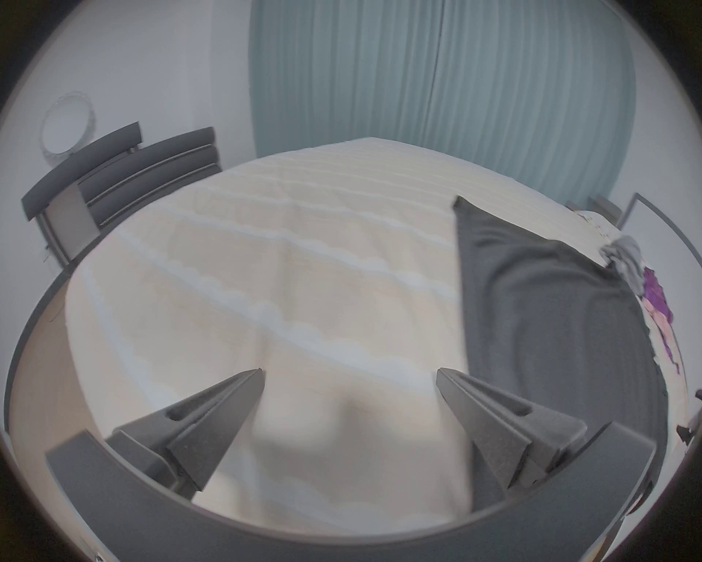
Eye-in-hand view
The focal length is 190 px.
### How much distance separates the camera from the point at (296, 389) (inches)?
It's about 3.4 in away.

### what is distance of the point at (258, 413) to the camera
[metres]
Roughly 0.075 m.

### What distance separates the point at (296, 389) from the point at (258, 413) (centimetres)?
2.3 cm

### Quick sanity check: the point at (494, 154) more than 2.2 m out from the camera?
No.

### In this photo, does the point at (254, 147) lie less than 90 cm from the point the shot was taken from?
No.

